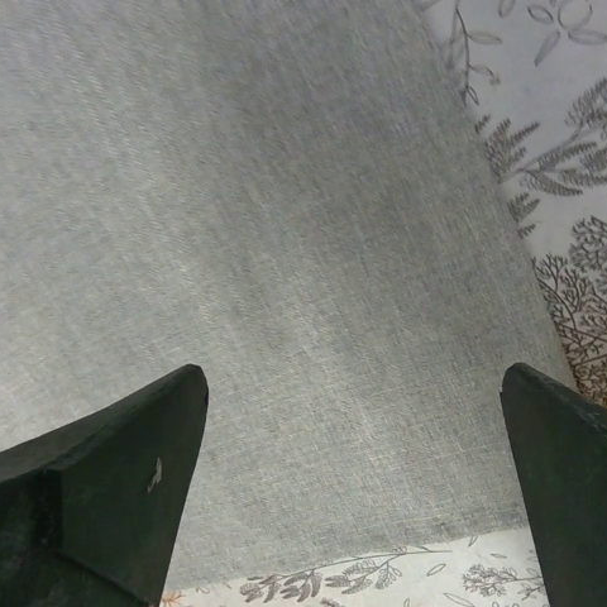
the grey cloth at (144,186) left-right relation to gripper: left
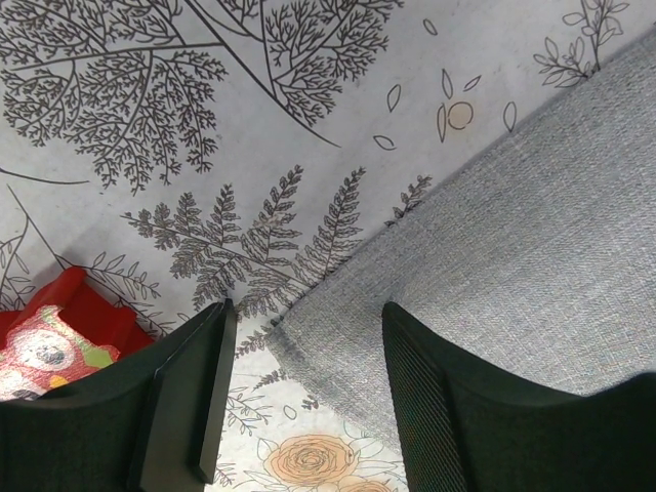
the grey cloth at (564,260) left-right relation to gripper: right
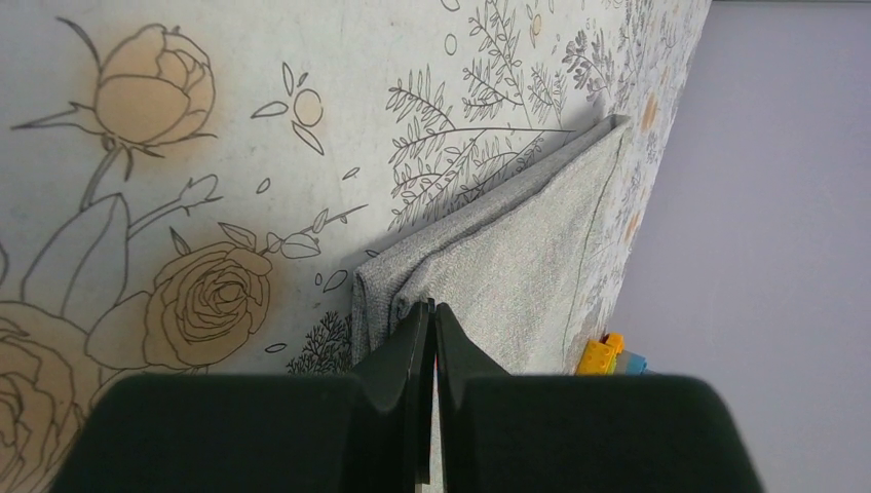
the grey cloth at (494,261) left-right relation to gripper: right
